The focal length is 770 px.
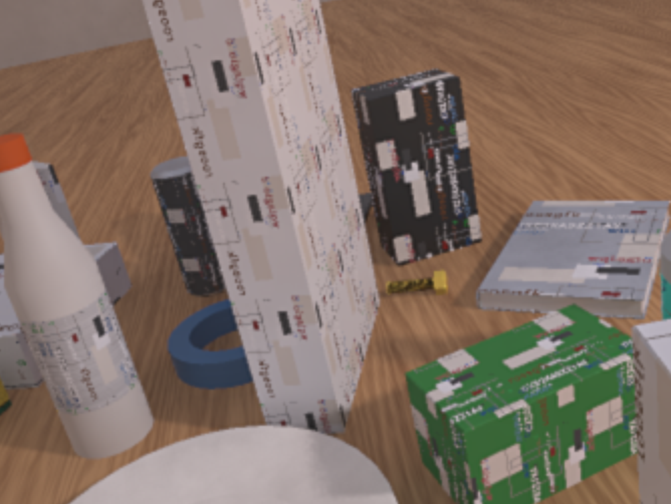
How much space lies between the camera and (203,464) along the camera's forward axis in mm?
508

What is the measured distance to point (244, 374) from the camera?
60.8 cm

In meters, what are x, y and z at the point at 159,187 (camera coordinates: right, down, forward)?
(-0.164, -0.060, 0.730)

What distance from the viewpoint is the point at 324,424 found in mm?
527

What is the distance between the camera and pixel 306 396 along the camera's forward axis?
20.45 inches

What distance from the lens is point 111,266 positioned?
803mm

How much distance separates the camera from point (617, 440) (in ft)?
1.44

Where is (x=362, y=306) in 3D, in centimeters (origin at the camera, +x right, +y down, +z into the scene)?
(2.3, 4.4, 62.1)

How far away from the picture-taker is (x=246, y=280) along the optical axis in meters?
0.49

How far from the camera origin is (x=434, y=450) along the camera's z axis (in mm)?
448

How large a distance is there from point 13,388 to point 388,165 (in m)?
0.39

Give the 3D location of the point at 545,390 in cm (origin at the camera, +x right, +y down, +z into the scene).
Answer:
(11.4, 7.5, 41.0)

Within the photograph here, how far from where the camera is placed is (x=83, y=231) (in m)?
1.04
